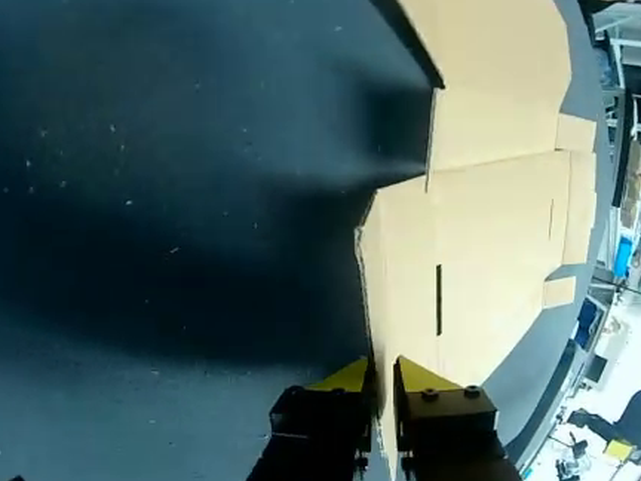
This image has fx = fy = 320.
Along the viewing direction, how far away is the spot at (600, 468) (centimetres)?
roughly 192.8 centimetres
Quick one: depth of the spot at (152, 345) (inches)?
roughly 3.4 inches
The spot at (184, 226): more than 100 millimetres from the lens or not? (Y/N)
N
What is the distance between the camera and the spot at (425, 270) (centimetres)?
roughly 14.2 centimetres
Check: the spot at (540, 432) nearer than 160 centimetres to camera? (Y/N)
Y
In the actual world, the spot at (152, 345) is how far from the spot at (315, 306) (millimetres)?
roughly 62 millimetres
